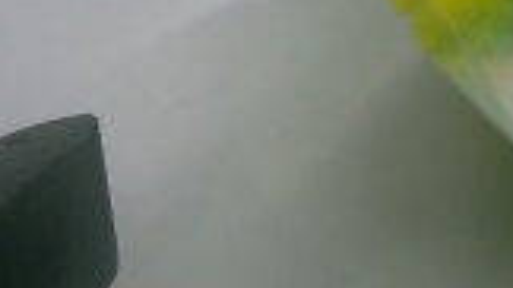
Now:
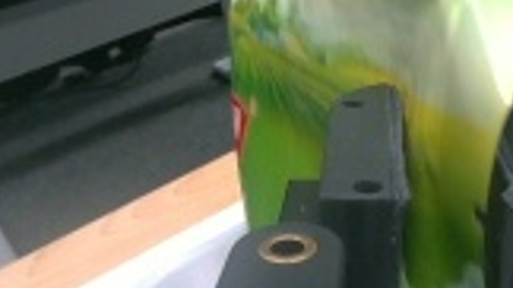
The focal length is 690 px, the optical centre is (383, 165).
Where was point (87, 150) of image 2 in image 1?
out of view
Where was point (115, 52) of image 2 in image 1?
out of view
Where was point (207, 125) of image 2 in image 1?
out of view
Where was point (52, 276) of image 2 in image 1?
out of view
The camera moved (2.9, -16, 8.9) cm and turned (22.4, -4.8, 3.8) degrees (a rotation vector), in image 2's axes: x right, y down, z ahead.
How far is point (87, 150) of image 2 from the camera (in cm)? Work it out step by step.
Same point in image 1: out of view, so can't triangulate
Estimated depth: about 170.3 cm
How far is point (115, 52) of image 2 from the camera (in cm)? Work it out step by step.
Same point in image 1: out of view, so can't triangulate
Estimated depth: about 205.9 cm
